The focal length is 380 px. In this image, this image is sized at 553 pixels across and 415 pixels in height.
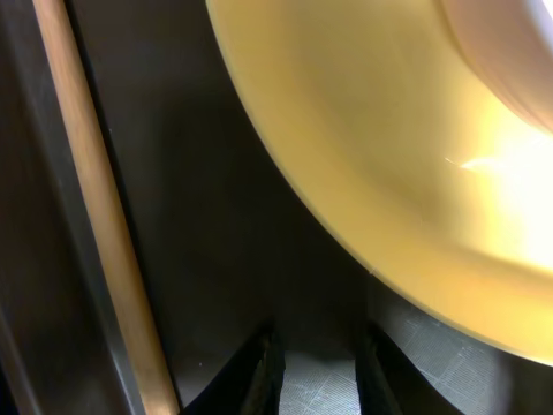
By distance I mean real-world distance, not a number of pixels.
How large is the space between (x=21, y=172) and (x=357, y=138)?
0.08m

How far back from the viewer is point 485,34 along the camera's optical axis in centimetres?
7.2

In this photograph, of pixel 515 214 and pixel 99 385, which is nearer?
pixel 515 214

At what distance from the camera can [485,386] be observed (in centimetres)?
9.1

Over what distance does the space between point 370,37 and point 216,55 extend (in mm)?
35

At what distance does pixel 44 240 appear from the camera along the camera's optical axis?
3.79 inches

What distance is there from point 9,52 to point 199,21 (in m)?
0.04

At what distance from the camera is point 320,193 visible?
0.233 ft

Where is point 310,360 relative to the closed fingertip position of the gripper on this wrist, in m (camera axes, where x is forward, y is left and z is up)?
(0.001, 0.000, -0.005)

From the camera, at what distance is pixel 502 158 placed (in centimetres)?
7.8

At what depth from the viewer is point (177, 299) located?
97 millimetres

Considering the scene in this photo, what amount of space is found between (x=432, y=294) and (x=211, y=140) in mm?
60

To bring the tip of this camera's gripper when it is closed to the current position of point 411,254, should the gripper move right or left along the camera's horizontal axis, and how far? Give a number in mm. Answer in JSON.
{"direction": "right", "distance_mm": 19}

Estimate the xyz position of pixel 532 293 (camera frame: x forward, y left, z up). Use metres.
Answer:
(0.076, -0.056, -0.019)

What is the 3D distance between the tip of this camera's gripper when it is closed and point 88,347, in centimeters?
5.6

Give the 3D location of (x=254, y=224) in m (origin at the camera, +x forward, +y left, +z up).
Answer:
(0.092, 0.005, -0.004)

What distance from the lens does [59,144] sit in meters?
0.09

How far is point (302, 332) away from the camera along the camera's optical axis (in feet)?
0.31

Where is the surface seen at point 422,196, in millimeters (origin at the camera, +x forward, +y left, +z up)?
(80, -32, 2)

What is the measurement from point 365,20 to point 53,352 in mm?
109

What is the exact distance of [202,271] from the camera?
0.10m

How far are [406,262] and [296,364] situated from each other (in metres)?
0.04
